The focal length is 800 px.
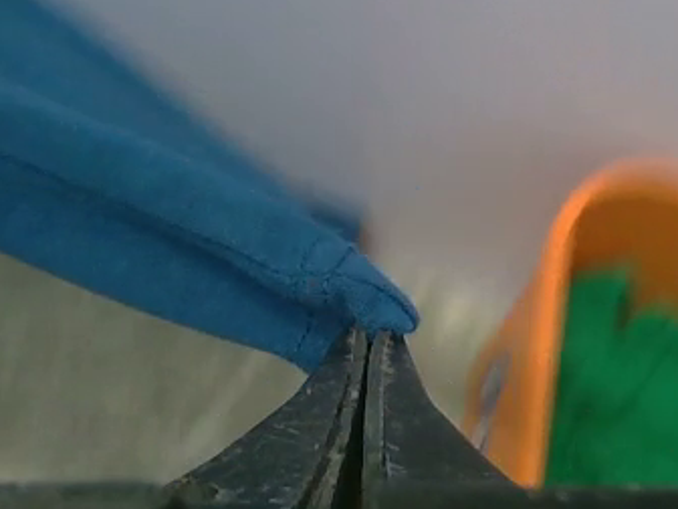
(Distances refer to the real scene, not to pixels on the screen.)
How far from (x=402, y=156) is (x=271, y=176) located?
0.303 feet

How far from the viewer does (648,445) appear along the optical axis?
47.2cm

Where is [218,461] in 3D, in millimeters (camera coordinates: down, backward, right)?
(23, -89, -13)

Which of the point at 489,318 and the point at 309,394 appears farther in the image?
the point at 489,318

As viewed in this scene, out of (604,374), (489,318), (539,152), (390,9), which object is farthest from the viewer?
(489,318)

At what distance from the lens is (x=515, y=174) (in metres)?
0.45

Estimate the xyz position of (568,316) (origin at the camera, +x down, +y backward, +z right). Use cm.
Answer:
(3.7, -46.8, 13.8)

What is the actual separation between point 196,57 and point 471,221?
190 millimetres

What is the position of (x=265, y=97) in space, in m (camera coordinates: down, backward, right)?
(-0.089, -0.457, -0.041)

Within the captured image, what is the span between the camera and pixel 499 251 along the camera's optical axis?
0.51 metres

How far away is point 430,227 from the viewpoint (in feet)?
1.66

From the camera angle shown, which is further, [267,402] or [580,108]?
[267,402]

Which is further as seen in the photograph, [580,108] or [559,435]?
[559,435]

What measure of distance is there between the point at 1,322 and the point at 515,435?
305mm

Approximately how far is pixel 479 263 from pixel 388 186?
0.09 meters

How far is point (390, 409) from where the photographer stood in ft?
0.34

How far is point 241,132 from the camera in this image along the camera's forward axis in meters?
0.48

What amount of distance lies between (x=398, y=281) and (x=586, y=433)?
16.2 cm

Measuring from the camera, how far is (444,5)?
37.6 cm

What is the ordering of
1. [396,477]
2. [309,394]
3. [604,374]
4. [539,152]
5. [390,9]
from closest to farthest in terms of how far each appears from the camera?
[396,477] → [309,394] → [390,9] → [539,152] → [604,374]

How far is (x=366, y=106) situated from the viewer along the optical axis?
44.0cm

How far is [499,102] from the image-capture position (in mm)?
412

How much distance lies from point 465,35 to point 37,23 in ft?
0.76
